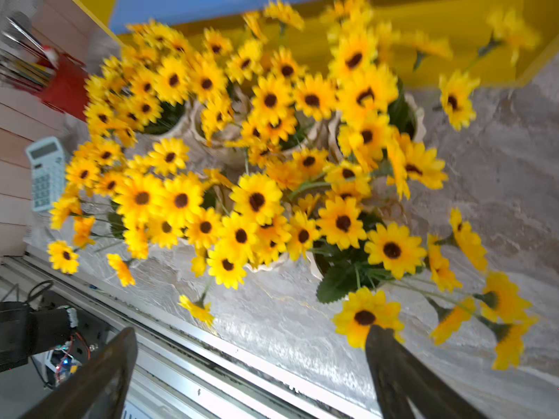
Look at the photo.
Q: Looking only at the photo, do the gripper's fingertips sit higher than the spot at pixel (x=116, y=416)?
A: yes
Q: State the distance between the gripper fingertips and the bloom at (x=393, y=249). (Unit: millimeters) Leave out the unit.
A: 118
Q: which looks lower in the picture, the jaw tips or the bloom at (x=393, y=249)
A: the jaw tips
